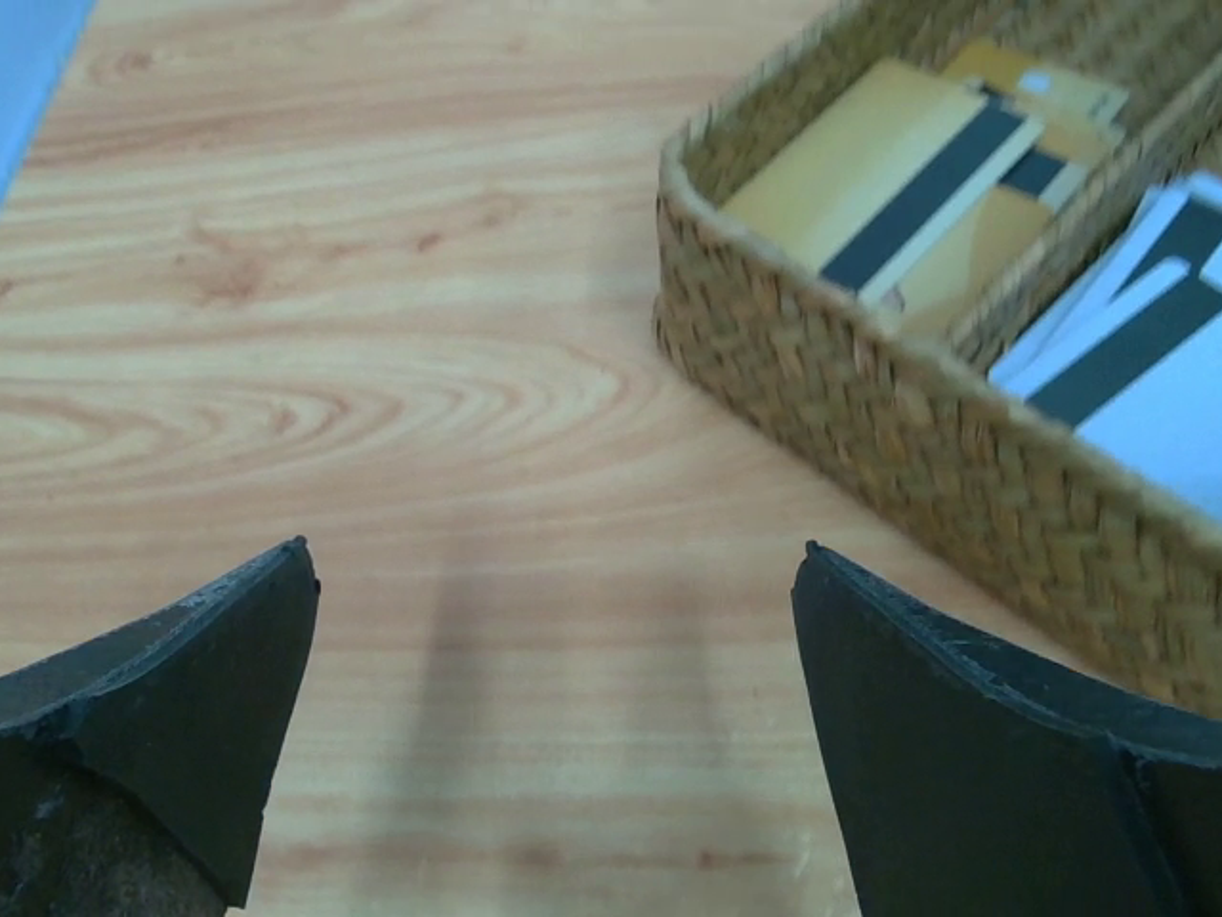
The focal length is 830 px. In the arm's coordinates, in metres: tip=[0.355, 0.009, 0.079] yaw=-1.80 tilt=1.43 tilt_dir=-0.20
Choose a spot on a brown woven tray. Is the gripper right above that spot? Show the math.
Brown woven tray: at (1194, 612)
Going straight down, the gripper lands at: (601, 668)
Error right in the picture ≈ 0.114 m
Error up in the picture ≈ -0.007 m (measured in the arm's xy plane; from this camera angle, the point appears above the landing spot)
Picture right, in the arm's axes = (cos(yaw), sin(yaw)) = (cos(-1.80), sin(-1.80)) = (-0.227, -0.974)
Picture up, in the arm's axes = (-sin(yaw), cos(yaw)) = (0.974, -0.227)
Move = error right × picture right + error up × picture up = 0.114 × (-0.227, -0.974) + (-0.007) × (0.974, -0.227) = (-0.033, -0.109) m
New position = tip + move = (0.355, 0.009) + (-0.033, -0.109) = (0.322, -0.100) m
Distance to move = √((-0.033)² + (-0.109)²) = 0.114 m
Lined up (within 0.02 m)? 0.114 ≥ 0.02, so no
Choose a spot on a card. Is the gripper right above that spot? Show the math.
Card: at (911, 144)
Going straight down, the gripper lands at: (601, 668)
Error right in the picture ≈ 0.096 m
Error up in the picture ≈ 0.142 m
Picture right, in the arm's axes = (cos(yaw), sin(yaw)) = (cos(-1.80), sin(-1.80)) = (-0.227, -0.974)
Picture up, in the arm's axes = (-sin(yaw), cos(yaw)) = (0.974, -0.227)
Move = error right × picture right + error up × picture up = 0.096 × (-0.227, -0.974) + 0.142 × (0.974, -0.227) = (0.117, -0.126) m
New position = tip + move = (0.355, 0.009) + (0.117, -0.126) = (0.472, -0.117) m
Distance to move = √(0.117² + (-0.126)²) = 0.172 m
Lined up (within 0.02 m)? 0.172 ≥ 0.02, so no
